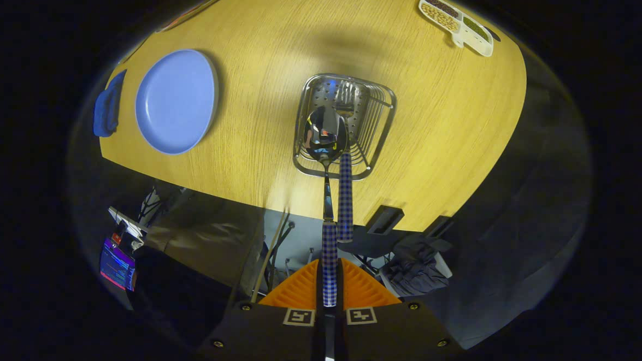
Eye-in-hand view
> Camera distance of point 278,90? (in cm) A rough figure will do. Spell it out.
Twenty centimetres.
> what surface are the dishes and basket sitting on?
a light wood-look tabletop
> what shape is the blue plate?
It's round, though the wide lens makes it look a bit oval.
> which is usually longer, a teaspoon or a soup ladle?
A soup ladle is usually much longer than a teaspoon.
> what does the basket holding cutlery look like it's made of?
shiny metal
